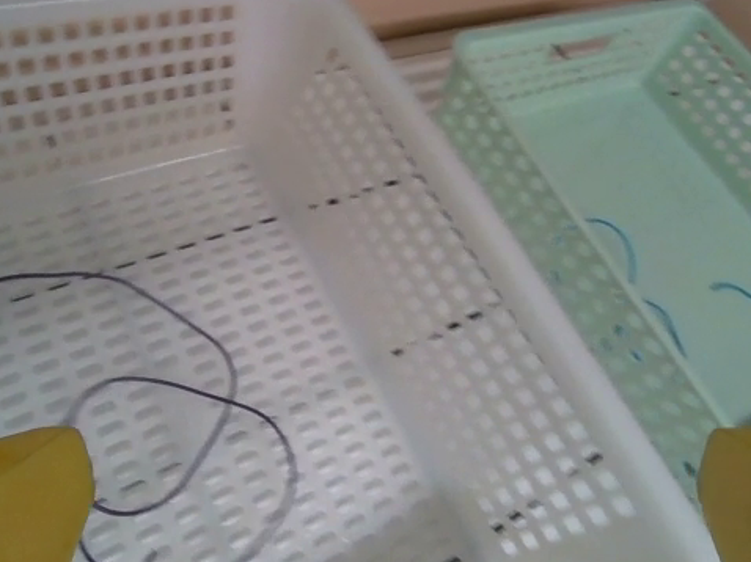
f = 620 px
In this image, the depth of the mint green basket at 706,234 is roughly 46.3 cm.
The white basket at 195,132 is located 29.6 cm from the end effector's fingertips.
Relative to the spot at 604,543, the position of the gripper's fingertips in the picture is higher.
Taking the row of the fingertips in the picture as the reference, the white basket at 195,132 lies above it.
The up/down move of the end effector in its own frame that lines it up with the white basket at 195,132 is 3.5 cm down.
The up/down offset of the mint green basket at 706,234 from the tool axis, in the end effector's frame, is 13.6 cm down.
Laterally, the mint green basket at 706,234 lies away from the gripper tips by 23.6 cm right.
